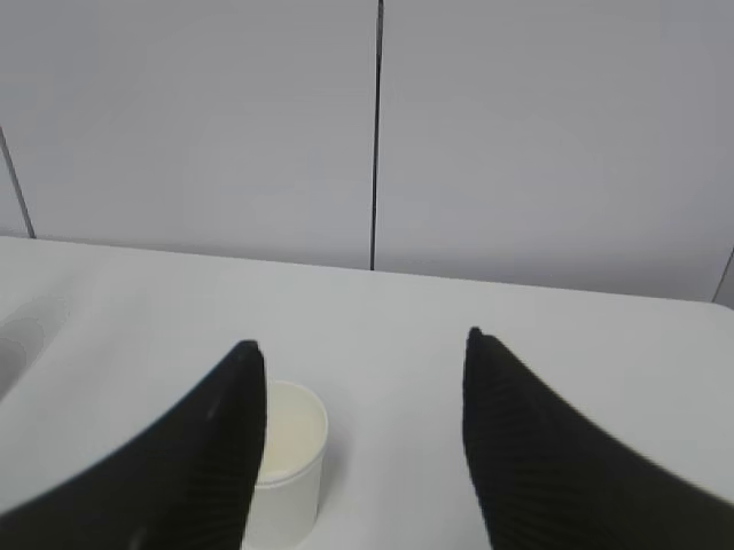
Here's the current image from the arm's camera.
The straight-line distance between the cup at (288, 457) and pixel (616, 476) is 0.336 m.
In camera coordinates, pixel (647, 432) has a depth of 0.447 m.
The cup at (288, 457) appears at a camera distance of 0.378 m.
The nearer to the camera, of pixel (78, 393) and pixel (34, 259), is pixel (78, 393).
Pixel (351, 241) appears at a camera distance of 0.626 m.
